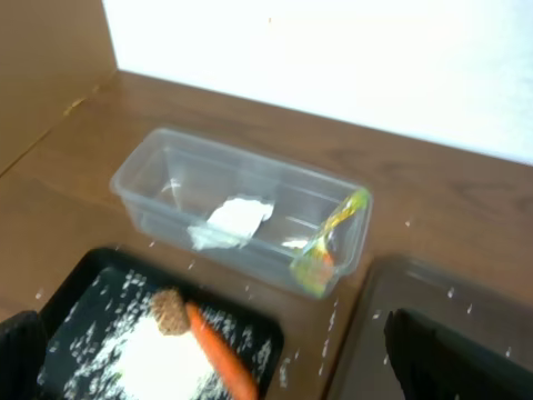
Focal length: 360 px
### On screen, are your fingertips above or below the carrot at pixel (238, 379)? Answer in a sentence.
The fingertips appear above the carrot at pixel (238, 379) in the image.

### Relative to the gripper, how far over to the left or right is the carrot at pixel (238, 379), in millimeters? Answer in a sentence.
The arm's lateral step to align the jaws with the carrot at pixel (238, 379) is 22 mm to the right.

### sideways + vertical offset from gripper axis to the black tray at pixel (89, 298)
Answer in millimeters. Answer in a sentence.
The alignment correction needed for the black tray at pixel (89, 298) in the end effector's frame is 165 mm to the left and 245 mm down.

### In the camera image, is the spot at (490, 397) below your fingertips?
Yes.

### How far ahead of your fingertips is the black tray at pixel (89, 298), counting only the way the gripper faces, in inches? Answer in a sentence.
The approach depth from the fingertips to the black tray at pixel (89, 298) is about 11.4 in.

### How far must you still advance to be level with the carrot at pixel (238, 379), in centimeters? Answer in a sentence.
The axial distance from the jaws to the carrot at pixel (238, 379) is 18.6 cm.

